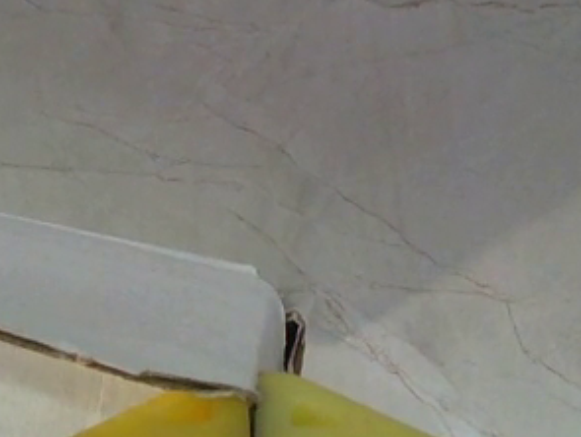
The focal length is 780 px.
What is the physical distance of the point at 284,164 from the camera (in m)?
0.230

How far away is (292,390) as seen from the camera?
3.46 inches

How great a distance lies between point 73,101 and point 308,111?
7.2 centimetres

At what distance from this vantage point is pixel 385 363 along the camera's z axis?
23.3cm

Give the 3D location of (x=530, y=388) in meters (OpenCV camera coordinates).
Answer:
(0.068, 0.048, 0.231)

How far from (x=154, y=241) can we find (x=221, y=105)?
0.046 metres

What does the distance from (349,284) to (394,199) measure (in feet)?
0.092

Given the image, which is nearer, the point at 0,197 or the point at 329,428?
the point at 329,428

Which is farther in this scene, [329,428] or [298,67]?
[298,67]

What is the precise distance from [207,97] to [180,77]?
10 millimetres

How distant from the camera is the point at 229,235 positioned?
23.3 cm

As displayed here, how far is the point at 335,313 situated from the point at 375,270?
0.057 ft

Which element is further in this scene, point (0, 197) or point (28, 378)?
point (0, 197)

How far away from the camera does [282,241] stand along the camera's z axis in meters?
0.232

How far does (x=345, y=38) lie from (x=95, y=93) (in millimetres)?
78

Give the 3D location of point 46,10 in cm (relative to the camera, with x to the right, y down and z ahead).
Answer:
(-7.6, -6.4, 23.0)

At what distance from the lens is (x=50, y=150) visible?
23.4cm

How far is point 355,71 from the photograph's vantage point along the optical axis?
22.5 centimetres

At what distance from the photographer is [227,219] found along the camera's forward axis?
0.233m

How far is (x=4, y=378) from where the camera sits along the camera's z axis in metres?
0.094

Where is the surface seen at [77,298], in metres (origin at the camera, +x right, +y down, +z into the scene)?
(-0.026, 0.010, 0.094)
